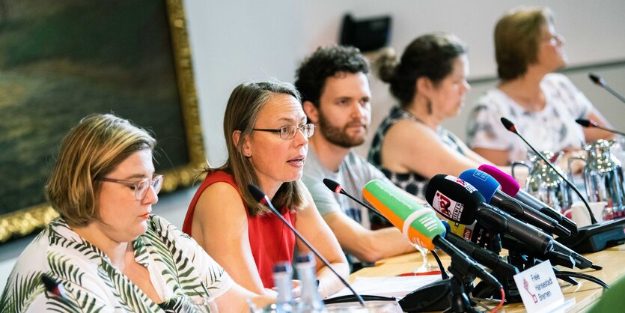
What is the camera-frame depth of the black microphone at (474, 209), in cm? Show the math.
Opposite edges: (426, 186), (552, 249)
Actual size parallel to the image plane ≈ 22.9 cm
Apparent size = sqrt((552 - 426)^2 + (249 - 186)^2) = 141 px
Focal length ≈ 1840 px
Distance from the camera = focal length * actual size / apparent size = 1840 * 22.9 / 141 = 298.8 cm
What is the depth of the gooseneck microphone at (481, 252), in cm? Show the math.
Opposite edges: (444, 225), (518, 271)
Actual size parallel to the image plane ≈ 13.9 cm
Apparent size = sqrt((518 - 444)^2 + (271 - 225)^2) = 87 px
Distance from the camera = focal length * actual size / apparent size = 1840 * 13.9 / 87 = 294.0 cm
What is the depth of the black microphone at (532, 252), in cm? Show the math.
Opposite edges: (501, 242), (574, 266)
Actual size parallel to the image plane ≈ 13.1 cm
Apparent size = sqrt((574 - 501)^2 + (266 - 242)^2) = 77 px
Distance from the camera = focal length * actual size / apparent size = 1840 * 13.1 / 77 = 313.0 cm
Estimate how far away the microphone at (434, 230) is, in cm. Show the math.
Opposite edges: (377, 179), (495, 287)
Actual size parallel to the image plane ≈ 25.4 cm
Apparent size = sqrt((495 - 377)^2 + (287 - 179)^2) = 160 px
Distance from the camera = focal length * actual size / apparent size = 1840 * 25.4 / 160 = 292.1 cm
